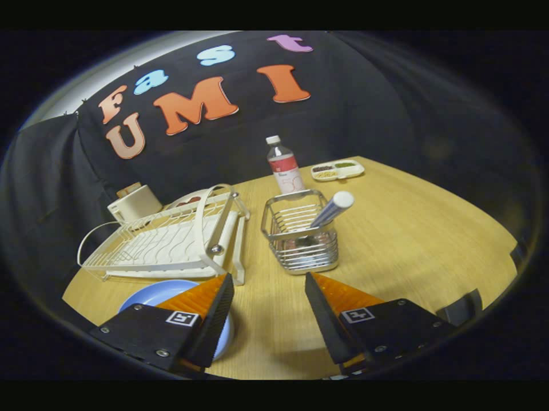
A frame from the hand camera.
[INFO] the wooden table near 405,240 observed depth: 22 cm.
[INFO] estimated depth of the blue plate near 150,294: 22 cm.
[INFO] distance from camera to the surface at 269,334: 16 cm.
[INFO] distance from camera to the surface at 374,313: 6 cm.
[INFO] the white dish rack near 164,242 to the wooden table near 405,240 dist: 50 cm.
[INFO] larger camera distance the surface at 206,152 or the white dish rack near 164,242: The surface at 206,152.
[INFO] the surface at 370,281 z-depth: 19 cm.
